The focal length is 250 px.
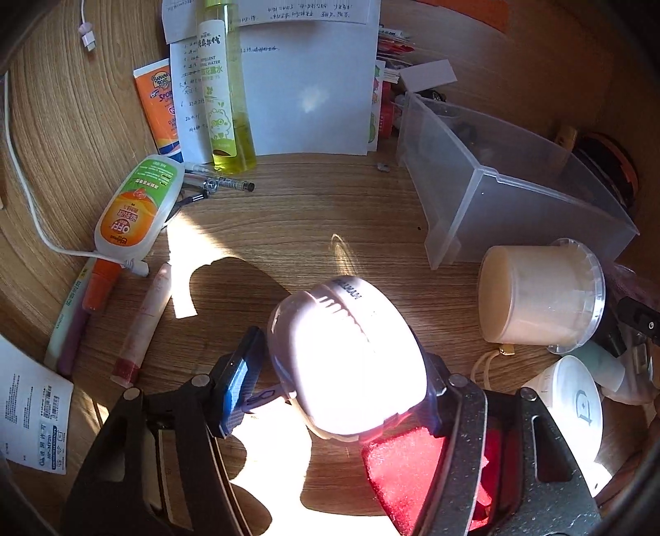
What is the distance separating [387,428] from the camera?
6.8 centimetres

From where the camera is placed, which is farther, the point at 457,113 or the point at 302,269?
the point at 457,113

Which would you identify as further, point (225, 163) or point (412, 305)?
point (225, 163)

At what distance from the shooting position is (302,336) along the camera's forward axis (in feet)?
0.255

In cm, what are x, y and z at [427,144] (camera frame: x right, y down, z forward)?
(7.2, -9.1, 16.3)

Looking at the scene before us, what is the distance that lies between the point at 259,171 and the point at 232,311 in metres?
0.154

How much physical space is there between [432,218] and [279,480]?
176 millimetres

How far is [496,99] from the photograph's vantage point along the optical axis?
28.2 cm

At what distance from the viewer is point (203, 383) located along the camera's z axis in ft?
0.234

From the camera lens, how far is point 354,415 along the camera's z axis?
6.7cm

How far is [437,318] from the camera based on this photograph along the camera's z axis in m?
0.137

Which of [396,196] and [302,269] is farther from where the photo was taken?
[396,196]

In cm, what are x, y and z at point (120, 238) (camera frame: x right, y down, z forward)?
(-15.2, -2.0, 13.6)

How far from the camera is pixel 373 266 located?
16.0cm

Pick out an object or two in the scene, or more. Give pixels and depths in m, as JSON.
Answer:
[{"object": "orange tube", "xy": [159, 107], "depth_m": 0.177}, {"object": "tall yellow bottle", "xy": [226, 90], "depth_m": 0.163}]

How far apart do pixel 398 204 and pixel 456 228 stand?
0.079 meters

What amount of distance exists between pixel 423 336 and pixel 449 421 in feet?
0.231

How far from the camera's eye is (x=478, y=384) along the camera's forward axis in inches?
4.31
